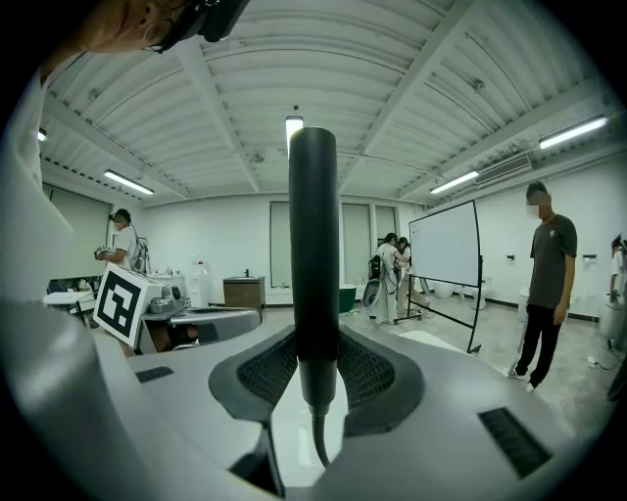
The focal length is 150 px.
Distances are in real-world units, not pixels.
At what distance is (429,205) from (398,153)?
11.418 ft

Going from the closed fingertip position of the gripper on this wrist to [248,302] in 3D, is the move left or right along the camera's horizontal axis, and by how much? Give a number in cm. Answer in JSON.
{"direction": "left", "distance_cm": 202.4}

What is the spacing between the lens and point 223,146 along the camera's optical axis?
2748mm

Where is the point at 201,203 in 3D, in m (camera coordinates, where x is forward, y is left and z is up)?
(4.553, 4.200, 1.746)

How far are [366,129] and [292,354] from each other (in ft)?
12.845

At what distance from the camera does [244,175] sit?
4.058 meters

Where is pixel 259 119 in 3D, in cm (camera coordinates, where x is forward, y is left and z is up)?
(225.4, 110.1, 257.2)

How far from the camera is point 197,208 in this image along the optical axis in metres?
4.523

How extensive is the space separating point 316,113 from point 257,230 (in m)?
3.797

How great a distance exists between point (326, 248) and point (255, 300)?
473.8cm

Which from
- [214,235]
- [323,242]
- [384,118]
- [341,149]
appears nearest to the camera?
[323,242]

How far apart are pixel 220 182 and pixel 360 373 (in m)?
5.719

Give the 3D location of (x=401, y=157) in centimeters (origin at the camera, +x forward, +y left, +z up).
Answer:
(333.4, -236.0, 256.0)

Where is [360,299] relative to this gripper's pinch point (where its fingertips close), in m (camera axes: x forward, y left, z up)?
(4.566, -1.500, -1.604)

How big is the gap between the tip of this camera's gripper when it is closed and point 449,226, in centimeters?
339.4

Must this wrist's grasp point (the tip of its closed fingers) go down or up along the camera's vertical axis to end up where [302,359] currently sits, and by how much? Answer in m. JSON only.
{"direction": "down", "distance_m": 0.031}

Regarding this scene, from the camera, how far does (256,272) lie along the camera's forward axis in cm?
478.4

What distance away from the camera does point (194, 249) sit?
175.62 inches

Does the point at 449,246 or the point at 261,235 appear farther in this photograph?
the point at 261,235

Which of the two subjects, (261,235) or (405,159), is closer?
(405,159)

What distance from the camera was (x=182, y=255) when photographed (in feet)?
14.360

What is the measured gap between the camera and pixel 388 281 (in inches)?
115.04

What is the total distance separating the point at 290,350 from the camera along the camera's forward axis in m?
0.093

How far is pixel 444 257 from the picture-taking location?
2.350 m

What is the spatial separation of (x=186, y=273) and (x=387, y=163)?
297.10 inches

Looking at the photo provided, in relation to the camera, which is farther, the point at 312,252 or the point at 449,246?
the point at 449,246

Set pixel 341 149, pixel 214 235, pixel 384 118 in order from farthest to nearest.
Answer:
pixel 214 235, pixel 341 149, pixel 384 118
